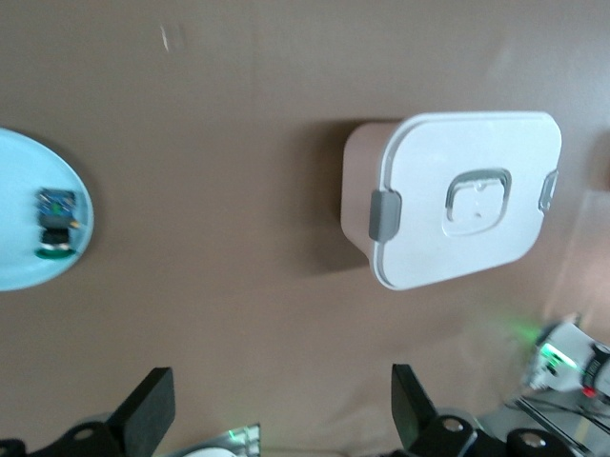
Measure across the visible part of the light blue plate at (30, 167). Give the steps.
True span ≈ 15.4 cm
Edge pixels: (46, 148), (46, 280)
Apparent span = 280 − 148 = 132 px
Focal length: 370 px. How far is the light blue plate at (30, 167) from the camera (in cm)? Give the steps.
Depth = focal length × true span / apparent span = 370 × 15.4 / 132 = 43.2 cm
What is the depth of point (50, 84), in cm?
38.9
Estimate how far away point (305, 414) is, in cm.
73.2
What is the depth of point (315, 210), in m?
0.585
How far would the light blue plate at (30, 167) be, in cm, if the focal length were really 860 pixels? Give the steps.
Depth = focal length × true span / apparent span = 860 × 15.4 / 132 = 100.3 cm
